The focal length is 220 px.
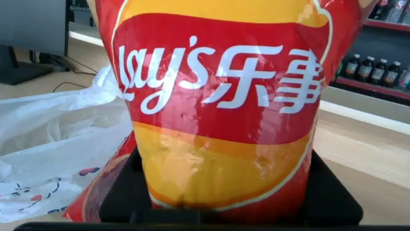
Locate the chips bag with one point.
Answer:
(223, 109)

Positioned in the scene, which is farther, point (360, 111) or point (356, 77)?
point (356, 77)

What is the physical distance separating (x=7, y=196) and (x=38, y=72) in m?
0.64

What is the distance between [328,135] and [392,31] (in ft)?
4.95

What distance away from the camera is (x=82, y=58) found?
2.645ft

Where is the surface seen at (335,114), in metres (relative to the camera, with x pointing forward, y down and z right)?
(0.501, -0.001, 0.297)

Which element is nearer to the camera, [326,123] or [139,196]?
[139,196]

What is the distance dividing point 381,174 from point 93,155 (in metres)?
0.60

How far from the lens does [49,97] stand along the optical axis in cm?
44.2

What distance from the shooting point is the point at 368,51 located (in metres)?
1.60

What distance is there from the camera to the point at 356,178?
0.50 metres

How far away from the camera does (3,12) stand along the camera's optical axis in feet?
2.17

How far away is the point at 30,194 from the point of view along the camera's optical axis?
10.66 inches

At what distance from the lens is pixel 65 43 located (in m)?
0.66

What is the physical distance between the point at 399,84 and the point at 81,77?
1.90 metres

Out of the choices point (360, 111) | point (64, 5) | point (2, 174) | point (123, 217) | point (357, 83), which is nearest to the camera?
point (123, 217)

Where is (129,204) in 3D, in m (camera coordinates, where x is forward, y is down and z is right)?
(0.071, 0.029, -0.025)

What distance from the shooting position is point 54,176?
0.28 meters
